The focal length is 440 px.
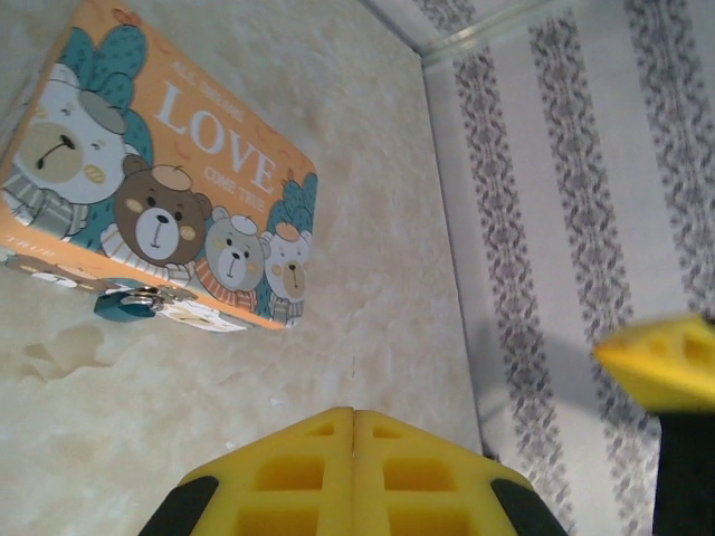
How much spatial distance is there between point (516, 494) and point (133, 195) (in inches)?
8.02

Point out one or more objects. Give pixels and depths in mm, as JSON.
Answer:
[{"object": "padlock", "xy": [123, 306], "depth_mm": 243}]

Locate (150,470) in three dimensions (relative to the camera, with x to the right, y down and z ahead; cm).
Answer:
(-12.1, 12.0, 26.4)

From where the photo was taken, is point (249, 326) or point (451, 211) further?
point (451, 211)

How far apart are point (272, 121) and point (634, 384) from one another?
35.4 cm

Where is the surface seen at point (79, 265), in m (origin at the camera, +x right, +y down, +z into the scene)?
(-0.129, -0.003, 0.208)

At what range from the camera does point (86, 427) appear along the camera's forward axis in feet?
0.784

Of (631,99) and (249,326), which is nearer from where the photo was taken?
(249,326)

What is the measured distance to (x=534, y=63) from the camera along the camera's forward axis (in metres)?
0.720

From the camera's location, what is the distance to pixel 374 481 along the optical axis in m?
0.063

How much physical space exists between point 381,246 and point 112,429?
362 mm

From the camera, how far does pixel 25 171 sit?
17.0 cm

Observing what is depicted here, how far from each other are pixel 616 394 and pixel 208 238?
66.0 centimetres

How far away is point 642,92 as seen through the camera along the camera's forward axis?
0.634m

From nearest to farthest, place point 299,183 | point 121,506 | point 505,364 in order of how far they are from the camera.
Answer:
1. point 121,506
2. point 299,183
3. point 505,364

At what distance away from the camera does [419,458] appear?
7.1 cm

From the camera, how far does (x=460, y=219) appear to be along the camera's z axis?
2.547 feet

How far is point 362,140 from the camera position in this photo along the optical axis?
21.57 inches
